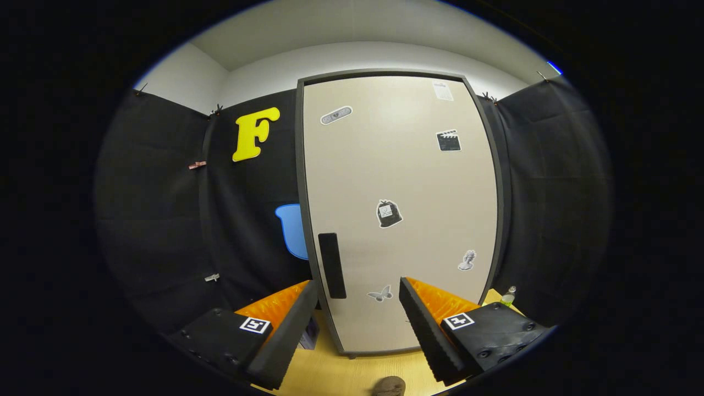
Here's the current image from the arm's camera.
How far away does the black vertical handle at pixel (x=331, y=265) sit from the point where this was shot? 27.7 centimetres
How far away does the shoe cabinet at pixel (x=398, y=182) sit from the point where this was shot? 25.6 centimetres
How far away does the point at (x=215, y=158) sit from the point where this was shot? 66.7 centimetres
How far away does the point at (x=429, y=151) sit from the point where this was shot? 24.7 centimetres
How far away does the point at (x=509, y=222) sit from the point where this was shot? 74.9 centimetres
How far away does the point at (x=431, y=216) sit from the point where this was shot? 25.6 centimetres
